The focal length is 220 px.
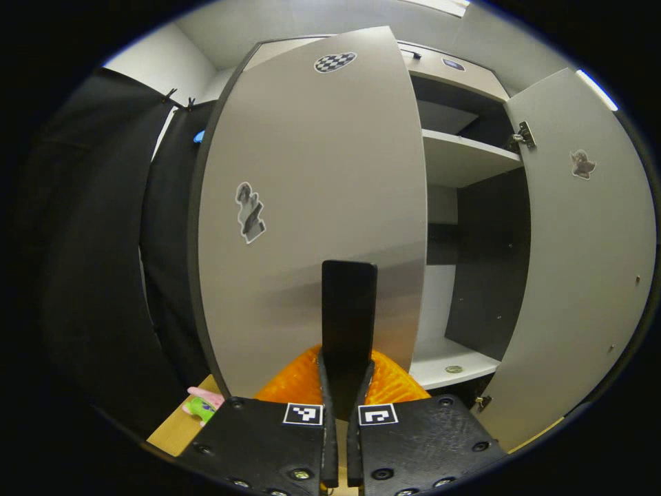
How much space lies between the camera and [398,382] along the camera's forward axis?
0.089 metres

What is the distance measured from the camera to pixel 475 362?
30.3cm

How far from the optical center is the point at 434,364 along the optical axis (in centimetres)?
34.6

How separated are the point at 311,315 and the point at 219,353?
14.0 centimetres

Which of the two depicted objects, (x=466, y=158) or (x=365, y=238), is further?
(x=466, y=158)

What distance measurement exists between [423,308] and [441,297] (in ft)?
0.188

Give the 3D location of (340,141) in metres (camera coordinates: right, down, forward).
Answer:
(0.008, -0.115, 0.188)

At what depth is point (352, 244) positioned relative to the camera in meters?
0.190

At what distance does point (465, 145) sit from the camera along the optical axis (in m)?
0.240

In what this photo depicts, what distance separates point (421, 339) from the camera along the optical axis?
0.501m

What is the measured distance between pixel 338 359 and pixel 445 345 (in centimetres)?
46.1

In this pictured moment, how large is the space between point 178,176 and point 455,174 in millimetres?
873

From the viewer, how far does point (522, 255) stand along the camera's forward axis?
0.257 meters

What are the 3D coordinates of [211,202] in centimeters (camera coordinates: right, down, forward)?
(-12.9, -5.5, 21.0)

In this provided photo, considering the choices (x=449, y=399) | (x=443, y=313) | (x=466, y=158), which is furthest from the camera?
(x=443, y=313)

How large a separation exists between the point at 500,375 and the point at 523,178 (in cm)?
39.3

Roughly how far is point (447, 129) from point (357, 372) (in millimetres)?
581

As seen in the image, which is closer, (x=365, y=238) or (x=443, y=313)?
(x=365, y=238)

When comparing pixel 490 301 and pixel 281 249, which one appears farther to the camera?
pixel 490 301

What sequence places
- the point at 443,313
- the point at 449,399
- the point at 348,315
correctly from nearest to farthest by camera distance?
the point at 449,399 < the point at 348,315 < the point at 443,313

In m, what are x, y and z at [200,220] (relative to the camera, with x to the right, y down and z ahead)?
(-0.143, -0.034, 0.211)

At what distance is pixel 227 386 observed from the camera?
0.718 feet

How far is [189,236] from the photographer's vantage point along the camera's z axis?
212 millimetres
